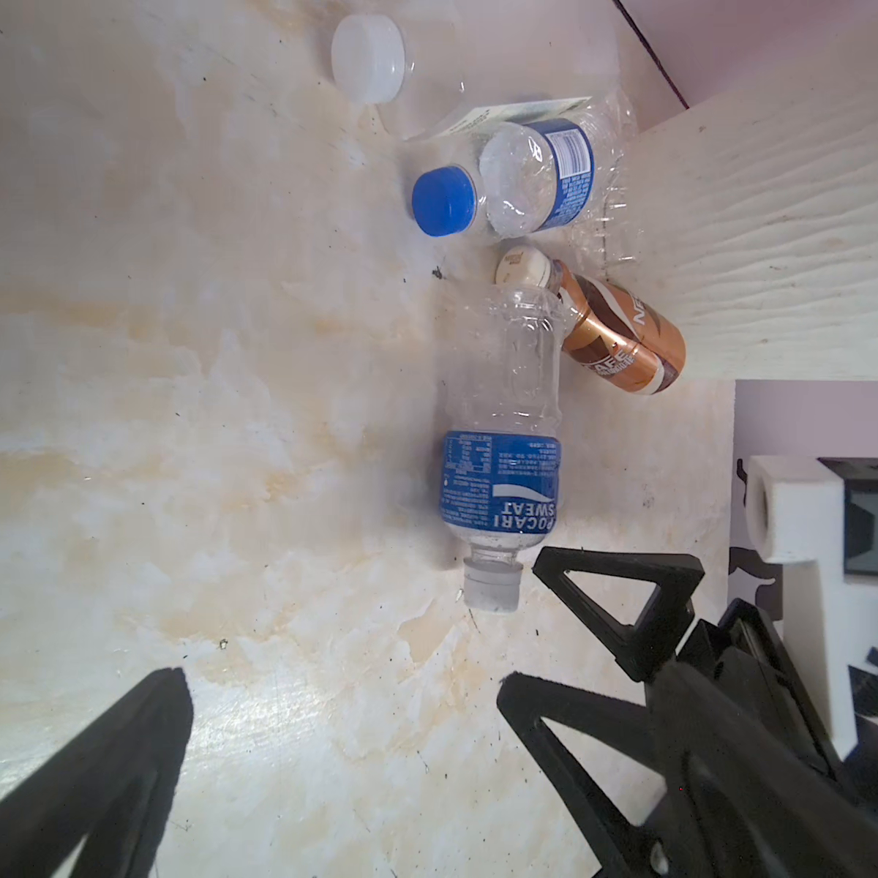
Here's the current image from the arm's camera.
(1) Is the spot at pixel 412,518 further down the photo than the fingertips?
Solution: No.
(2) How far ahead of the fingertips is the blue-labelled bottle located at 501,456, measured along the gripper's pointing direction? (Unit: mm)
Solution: 152 millimeters.
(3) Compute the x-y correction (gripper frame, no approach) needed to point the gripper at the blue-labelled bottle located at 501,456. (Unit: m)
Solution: Right: 0.045 meters, then down: 0.040 meters.
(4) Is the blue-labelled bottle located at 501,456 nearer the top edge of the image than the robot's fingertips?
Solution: Yes.
